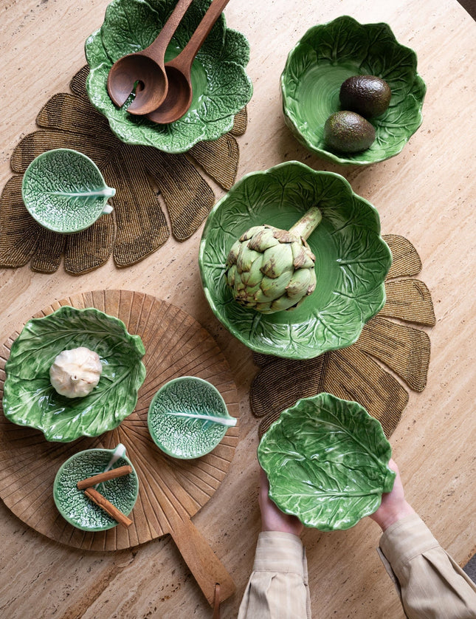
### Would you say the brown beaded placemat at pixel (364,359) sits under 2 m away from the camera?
yes

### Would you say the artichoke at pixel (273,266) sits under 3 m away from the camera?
yes

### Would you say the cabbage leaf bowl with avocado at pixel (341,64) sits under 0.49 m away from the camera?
no

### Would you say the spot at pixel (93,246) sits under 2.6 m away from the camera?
yes

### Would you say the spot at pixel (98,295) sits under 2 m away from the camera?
yes

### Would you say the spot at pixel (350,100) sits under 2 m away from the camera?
yes

